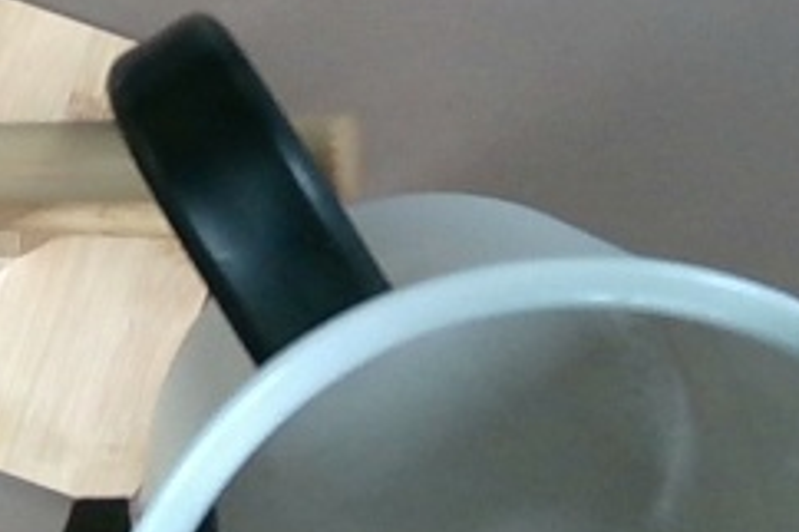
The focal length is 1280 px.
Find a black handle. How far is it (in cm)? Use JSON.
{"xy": [232, 176], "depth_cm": 12.5}
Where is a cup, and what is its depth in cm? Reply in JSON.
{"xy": [549, 464], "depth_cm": 19.6}
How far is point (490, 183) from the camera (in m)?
0.477
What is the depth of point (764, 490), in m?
0.166
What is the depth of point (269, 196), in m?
0.124
